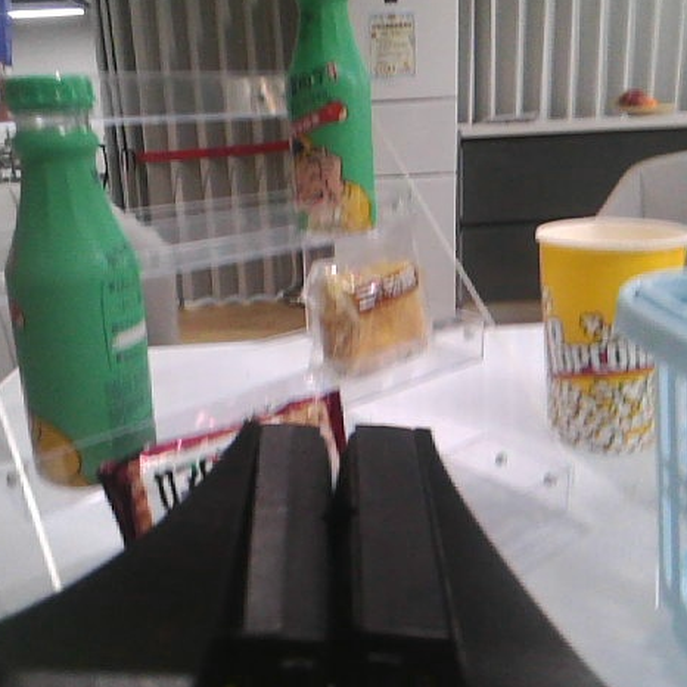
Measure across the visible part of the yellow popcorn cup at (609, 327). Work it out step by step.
Real size ≈ 20.4 cm
Edges: (604, 451), (615, 219)
Apparent size = sqrt((615 - 604)^2 + (451 - 219)^2) = 232 px
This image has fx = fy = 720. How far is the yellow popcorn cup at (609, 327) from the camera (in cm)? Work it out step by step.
Distance from the camera = focal length * real size / apparent size = 720 * 20.4 / 232 = 63.3 cm
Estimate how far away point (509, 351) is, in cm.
87.2
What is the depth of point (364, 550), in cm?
8.1
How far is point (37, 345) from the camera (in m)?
0.362
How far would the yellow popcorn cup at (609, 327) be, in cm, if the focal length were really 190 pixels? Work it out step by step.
Distance from the camera = focal length * real size / apparent size = 190 * 20.4 / 232 = 16.7 cm
